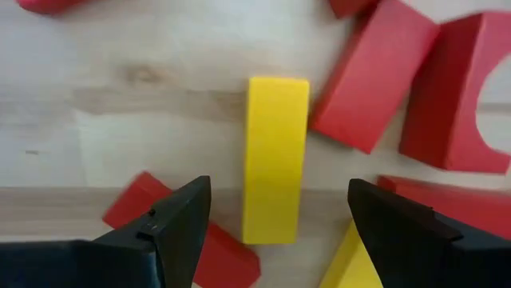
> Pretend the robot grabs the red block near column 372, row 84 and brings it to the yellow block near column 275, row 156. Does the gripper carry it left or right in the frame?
Left
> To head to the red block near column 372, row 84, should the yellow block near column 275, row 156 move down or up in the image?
Up
